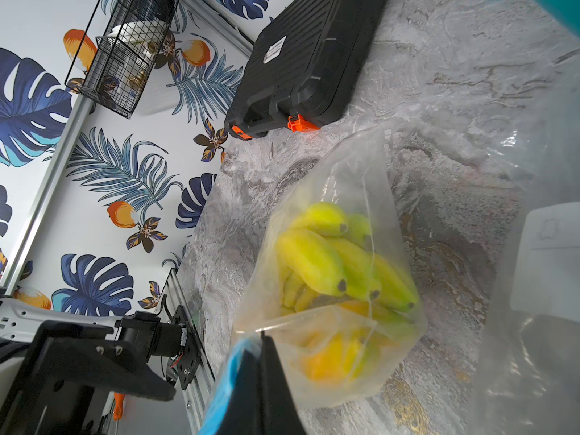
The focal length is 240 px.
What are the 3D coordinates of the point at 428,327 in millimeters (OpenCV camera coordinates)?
(117, 88, 225)

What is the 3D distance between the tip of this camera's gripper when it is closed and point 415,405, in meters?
0.188

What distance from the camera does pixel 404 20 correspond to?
14.78 inches

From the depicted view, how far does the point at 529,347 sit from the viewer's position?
0.601ft

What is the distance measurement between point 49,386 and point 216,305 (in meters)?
0.363

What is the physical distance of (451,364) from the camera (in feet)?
0.682

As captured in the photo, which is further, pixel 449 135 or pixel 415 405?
pixel 449 135

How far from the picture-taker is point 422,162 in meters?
0.280

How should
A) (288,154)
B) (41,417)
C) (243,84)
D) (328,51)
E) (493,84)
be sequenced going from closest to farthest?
(41,417)
(493,84)
(328,51)
(288,154)
(243,84)

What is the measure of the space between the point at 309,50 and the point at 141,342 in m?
0.594

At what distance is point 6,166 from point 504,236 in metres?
0.931

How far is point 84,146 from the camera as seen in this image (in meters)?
0.612

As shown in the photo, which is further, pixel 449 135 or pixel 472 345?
pixel 449 135

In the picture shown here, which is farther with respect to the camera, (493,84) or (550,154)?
(493,84)

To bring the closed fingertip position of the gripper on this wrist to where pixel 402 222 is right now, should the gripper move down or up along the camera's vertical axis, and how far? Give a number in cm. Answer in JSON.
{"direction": "up", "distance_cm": 4.4}

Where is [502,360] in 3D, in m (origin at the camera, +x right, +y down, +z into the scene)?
(0.146, 0.092, 0.189)

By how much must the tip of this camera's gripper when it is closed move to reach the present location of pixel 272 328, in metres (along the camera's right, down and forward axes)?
(0.001, 0.002, 0.026)

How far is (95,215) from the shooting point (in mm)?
654

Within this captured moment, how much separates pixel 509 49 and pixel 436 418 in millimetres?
313

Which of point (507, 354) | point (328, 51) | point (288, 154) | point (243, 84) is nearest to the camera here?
point (507, 354)

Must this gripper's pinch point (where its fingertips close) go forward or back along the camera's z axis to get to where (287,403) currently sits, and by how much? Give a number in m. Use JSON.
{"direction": "back", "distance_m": 0.031}

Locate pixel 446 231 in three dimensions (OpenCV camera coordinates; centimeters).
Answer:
(14.1, 1.2, 24.1)

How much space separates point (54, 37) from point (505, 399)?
3.183 ft

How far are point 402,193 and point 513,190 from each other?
0.088 meters

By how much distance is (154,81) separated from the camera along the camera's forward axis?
2.231 feet

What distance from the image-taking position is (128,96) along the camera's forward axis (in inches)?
22.79

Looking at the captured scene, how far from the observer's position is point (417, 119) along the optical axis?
0.998 ft
